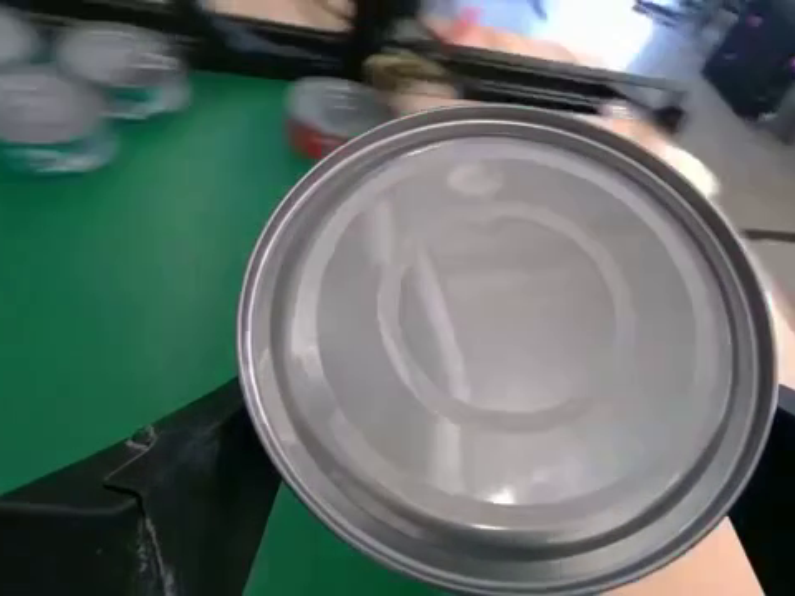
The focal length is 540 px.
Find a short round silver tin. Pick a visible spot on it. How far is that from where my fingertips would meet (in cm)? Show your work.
Where the fingertips would meet: pixel (503, 390), depth ≈ 10.9 cm
Short round silver tin: pixel (505, 338), depth ≈ 8.6 cm
Forward = object depth - fingertip depth = 8.6 - 10.9 = -2.3 cm
Right of the fingertips ≈ -0.2 cm
Down from the fingertips ≈ -1.2 cm
Distance = sqrt(forward^2 + right^2 + down^2) = sqrt((-2.3)^2 + (-0.2)^2 + (-1.2)^2) = 2.6 cm
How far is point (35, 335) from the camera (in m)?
0.314
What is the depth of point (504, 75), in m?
0.645
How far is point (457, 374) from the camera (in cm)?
8.4
